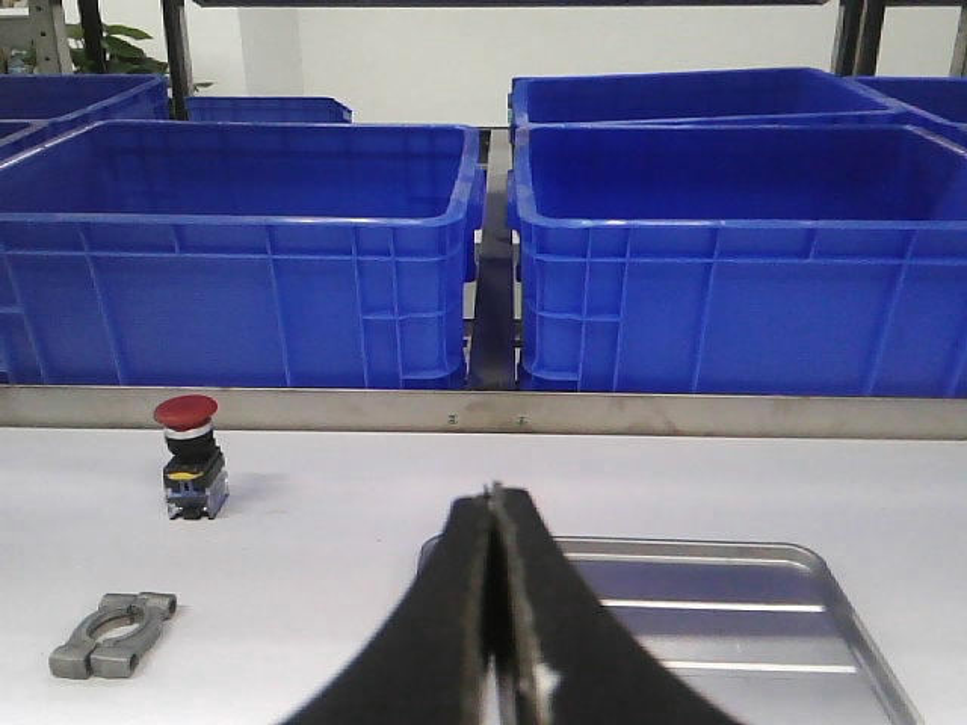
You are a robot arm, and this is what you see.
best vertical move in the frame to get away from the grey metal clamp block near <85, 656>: up
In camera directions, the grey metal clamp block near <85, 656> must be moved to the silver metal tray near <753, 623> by 33.3 cm to the right, 0.3 cm up and 3.5 cm forward.
